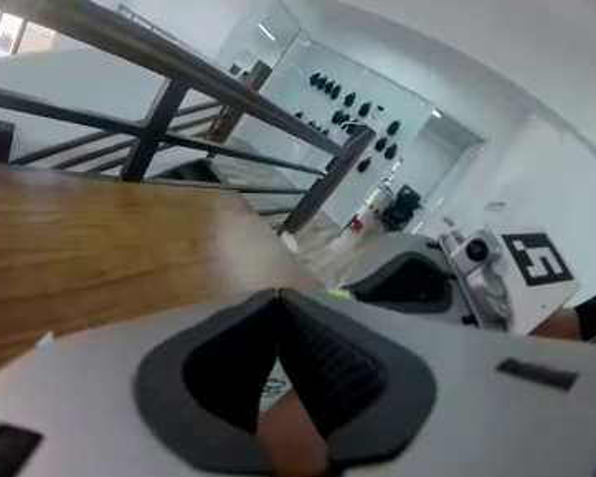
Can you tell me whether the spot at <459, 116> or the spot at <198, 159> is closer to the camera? spot at <198, 159>
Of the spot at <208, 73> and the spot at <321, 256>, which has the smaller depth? spot at <208, 73>
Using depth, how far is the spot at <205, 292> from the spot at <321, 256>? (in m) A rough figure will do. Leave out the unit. 2.5
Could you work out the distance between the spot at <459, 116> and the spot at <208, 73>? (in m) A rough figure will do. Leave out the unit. 3.7
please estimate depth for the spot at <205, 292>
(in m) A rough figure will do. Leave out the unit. 0.4
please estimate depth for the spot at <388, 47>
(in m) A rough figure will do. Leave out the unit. 3.0
